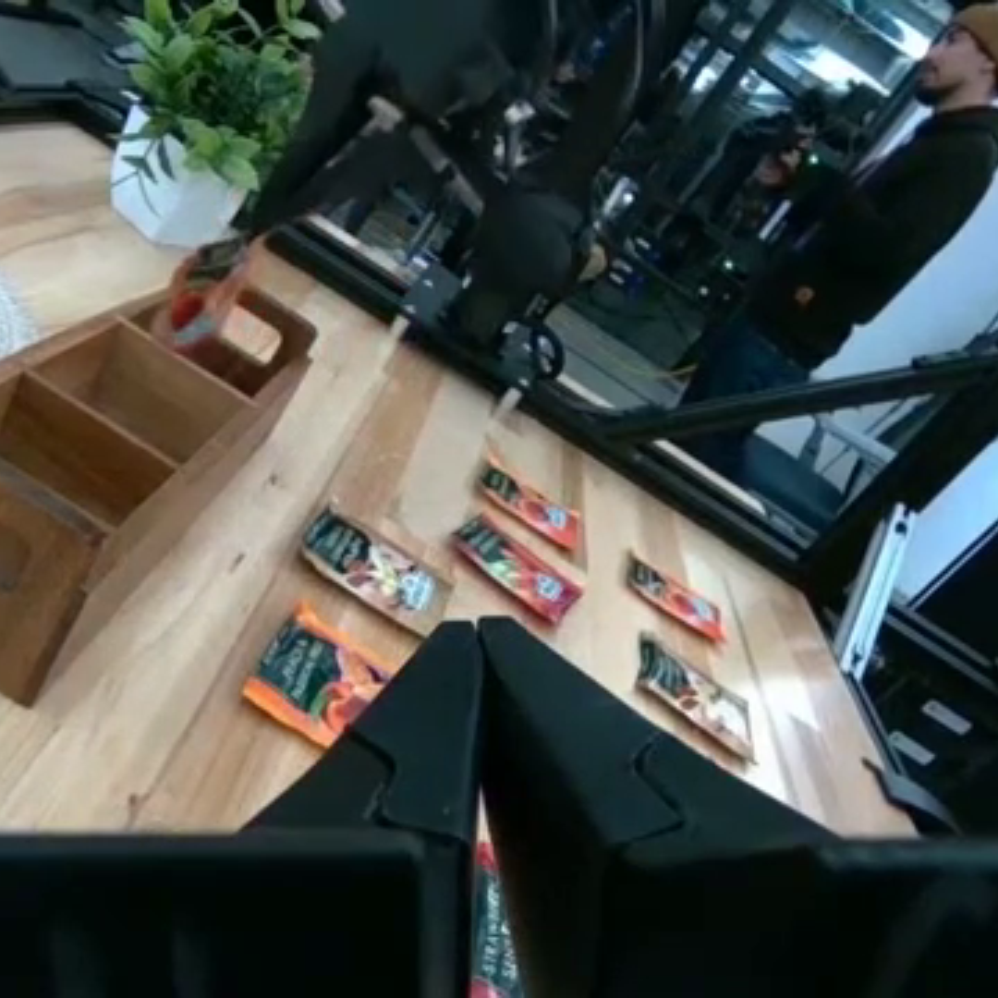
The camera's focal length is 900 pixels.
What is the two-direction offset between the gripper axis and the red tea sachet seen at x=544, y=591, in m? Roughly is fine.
Right 0.07 meters; down 0.16 meters
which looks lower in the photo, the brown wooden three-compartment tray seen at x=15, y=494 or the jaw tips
The jaw tips
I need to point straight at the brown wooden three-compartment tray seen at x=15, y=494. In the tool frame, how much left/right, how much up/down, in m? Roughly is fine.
Left 0.11 meters; down 0.02 meters
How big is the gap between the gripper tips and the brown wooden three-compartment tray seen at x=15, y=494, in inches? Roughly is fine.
7 inches
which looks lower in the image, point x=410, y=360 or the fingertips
The fingertips
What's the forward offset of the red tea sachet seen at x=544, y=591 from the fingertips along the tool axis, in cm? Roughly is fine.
36 centimeters
